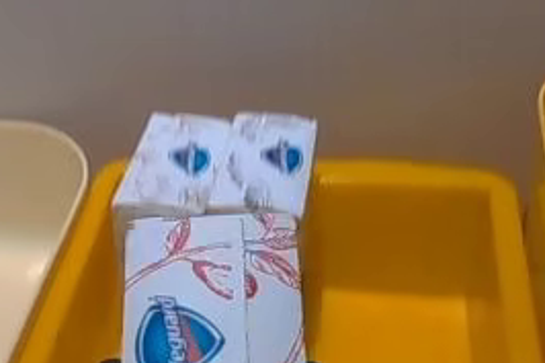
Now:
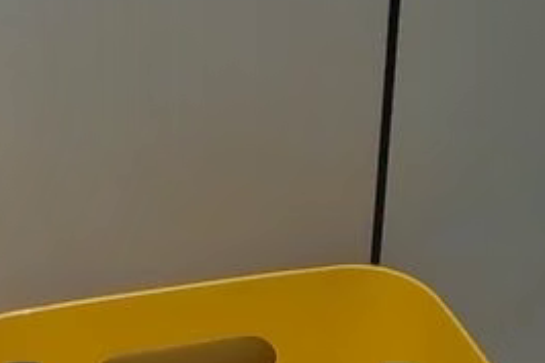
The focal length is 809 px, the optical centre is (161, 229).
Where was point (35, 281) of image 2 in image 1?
out of view
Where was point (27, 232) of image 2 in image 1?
out of view
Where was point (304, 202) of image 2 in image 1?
out of view
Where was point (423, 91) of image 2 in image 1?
out of view
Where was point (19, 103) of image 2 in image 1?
out of view
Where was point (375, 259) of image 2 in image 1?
out of view
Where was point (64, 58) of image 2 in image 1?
out of view
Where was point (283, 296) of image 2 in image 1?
out of view
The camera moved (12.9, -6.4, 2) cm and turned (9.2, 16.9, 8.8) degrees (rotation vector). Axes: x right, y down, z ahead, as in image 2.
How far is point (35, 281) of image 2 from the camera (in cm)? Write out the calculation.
In image 1: out of view, so can't triangulate
Depth ≈ 33.5 cm
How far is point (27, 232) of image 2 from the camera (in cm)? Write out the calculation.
In image 1: out of view, so can't triangulate
Depth ≈ 32.2 cm
